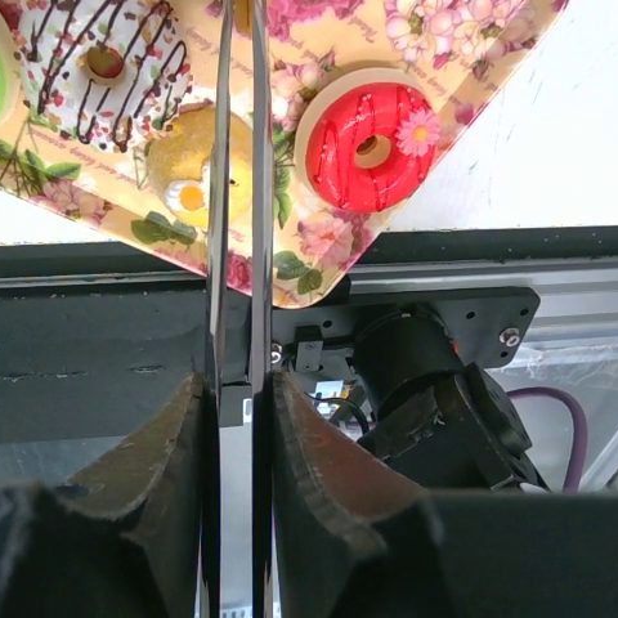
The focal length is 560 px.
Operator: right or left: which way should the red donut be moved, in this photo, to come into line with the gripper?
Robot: left
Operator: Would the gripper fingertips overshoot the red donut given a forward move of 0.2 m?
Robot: Yes.
